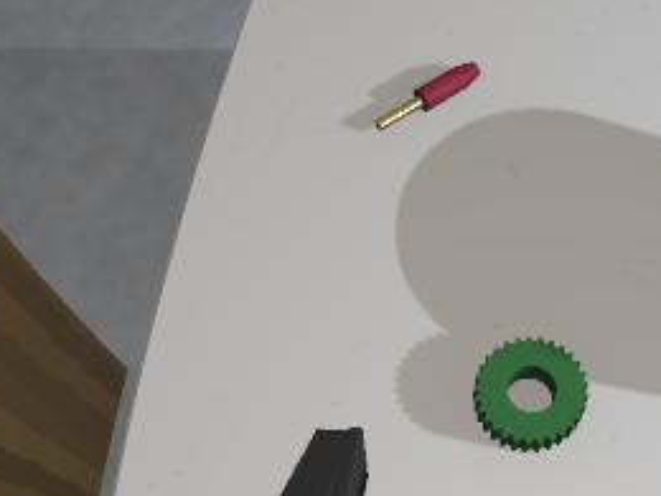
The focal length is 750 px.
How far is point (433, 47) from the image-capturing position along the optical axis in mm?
264

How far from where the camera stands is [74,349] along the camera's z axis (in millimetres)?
771

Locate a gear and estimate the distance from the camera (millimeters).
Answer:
(540, 370), 190 millimeters

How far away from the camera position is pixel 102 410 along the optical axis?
837mm

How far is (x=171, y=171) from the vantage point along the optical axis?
1.048 meters

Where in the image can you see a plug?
(433,92)

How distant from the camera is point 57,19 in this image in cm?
126.2
